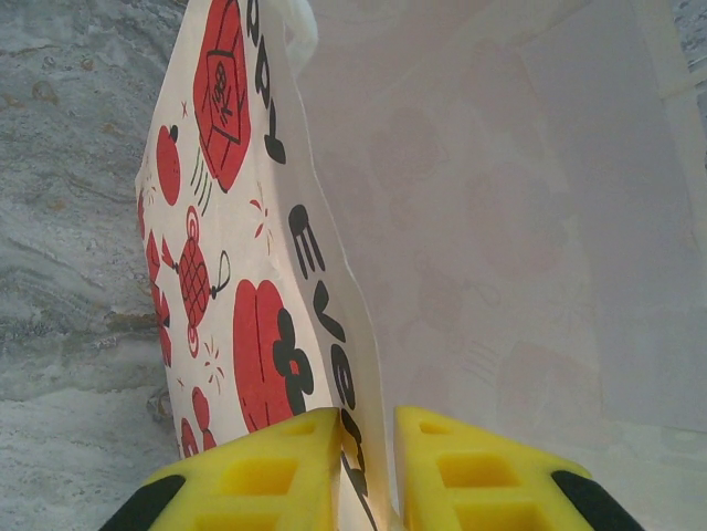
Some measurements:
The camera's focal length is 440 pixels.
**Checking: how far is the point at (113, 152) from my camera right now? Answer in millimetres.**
290 mm

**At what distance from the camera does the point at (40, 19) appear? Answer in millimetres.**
281 mm

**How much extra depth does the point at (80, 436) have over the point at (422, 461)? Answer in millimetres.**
192 mm

